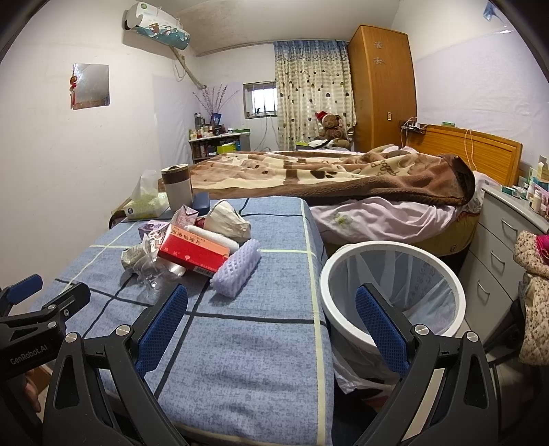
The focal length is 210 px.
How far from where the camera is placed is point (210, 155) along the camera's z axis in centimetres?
249.8

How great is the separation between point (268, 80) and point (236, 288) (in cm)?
292.4

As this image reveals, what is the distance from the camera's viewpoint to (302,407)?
13.6cm

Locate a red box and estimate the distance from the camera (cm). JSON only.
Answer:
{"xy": [192, 250], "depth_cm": 30.0}

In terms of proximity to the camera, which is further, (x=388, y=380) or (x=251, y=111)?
(x=251, y=111)

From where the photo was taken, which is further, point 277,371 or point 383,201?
point 383,201

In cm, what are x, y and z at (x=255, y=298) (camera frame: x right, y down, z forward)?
(-1.8, 9.6, 27.7)

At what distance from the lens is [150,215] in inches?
22.15

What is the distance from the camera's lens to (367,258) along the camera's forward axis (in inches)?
14.25

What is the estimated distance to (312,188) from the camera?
713 millimetres

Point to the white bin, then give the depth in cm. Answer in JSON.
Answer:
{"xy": [390, 291], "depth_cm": 37.0}

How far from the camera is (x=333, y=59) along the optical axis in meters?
2.008

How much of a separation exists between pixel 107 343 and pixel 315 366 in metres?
0.190

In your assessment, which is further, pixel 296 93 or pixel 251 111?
pixel 251 111

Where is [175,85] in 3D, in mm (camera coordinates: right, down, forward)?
(-1120, -1696, 1921)

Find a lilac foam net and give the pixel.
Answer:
[237,271]

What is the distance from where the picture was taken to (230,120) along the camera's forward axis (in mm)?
2667

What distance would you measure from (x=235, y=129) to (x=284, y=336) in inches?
114.89

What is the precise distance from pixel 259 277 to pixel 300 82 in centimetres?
279.2

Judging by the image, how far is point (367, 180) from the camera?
2.297 feet
